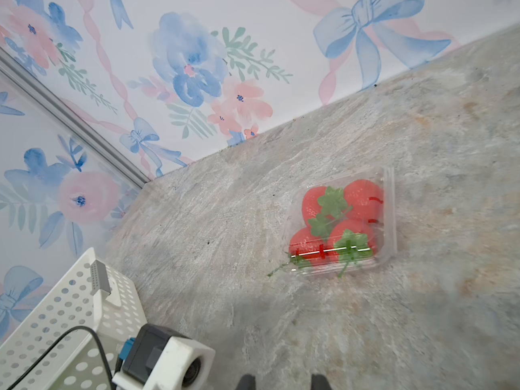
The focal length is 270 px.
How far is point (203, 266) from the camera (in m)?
0.367
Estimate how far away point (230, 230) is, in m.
0.382
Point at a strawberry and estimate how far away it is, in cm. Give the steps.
Location: (365, 196)
Edge pixels: (346, 201), (383, 201)
Span in pixels = 383 - 346 = 37 px
True span: about 3.0 cm
Distance = focal length * true span / span in pixels = 270 * 3.0 / 37 = 21.9 cm
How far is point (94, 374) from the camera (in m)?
0.266
